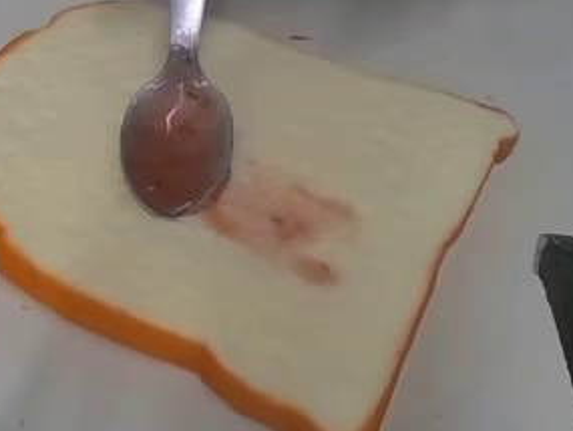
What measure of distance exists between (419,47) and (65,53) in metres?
0.109

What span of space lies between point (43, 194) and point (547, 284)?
0.425 feet

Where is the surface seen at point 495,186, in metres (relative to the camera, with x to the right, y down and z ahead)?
(0.055, -0.008, 0.220)

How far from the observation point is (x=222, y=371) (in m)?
0.171

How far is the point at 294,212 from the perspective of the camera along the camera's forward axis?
7.78 inches

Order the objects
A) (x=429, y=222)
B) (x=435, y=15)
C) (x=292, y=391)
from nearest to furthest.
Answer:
(x=292, y=391)
(x=429, y=222)
(x=435, y=15)

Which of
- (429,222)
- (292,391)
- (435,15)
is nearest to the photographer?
(292,391)

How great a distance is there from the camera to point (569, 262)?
3.97 inches

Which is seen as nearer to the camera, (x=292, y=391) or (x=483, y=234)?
(x=292, y=391)

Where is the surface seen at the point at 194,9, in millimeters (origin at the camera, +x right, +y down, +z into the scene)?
(-26, -57, 218)

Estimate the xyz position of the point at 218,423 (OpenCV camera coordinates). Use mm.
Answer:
(-15, 45, 172)

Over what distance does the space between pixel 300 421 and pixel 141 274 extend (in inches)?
1.94

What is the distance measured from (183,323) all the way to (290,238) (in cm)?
3.4

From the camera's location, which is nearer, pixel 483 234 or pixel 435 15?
pixel 483 234

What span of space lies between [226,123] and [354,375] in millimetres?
67

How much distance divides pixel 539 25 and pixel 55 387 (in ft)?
0.618

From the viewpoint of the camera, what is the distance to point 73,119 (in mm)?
211

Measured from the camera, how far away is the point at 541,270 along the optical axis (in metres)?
0.109

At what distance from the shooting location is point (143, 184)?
0.625ft

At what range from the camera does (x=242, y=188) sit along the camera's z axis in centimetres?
20.1

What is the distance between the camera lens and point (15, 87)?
0.706 feet

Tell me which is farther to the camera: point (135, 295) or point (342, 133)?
point (342, 133)

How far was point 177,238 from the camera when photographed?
0.190 m
